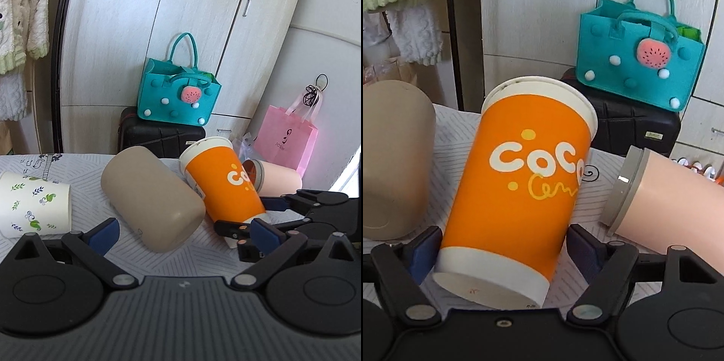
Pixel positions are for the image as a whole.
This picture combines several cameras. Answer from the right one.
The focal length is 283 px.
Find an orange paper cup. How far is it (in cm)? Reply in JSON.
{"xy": [530, 180], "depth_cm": 13.8}
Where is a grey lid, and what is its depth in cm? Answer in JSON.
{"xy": [627, 189], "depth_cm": 15.6}
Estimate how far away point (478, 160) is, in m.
0.153
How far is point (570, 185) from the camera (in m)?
0.148
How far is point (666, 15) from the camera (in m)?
0.590
